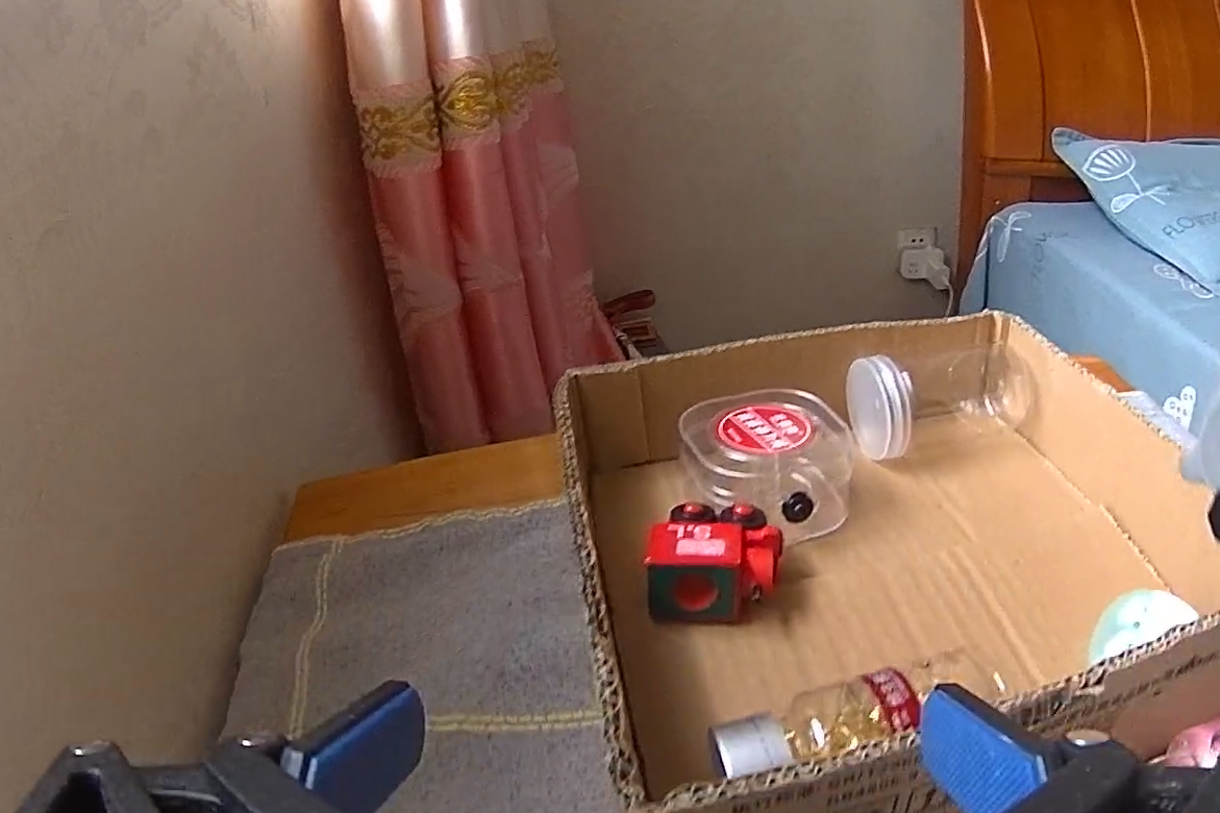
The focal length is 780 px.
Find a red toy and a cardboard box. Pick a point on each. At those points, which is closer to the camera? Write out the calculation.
Red toy: at (707, 565), depth ≈ 28.8 cm
Cardboard box: at (991, 542), depth ≈ 33.7 cm
Compare the depths: 28.8 < 33.7
Answer: red toy
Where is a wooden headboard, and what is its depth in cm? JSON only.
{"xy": [1106, 20], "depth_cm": 104.0}
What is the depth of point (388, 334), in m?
0.73
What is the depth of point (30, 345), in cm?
20.3
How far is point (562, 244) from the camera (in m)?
1.00
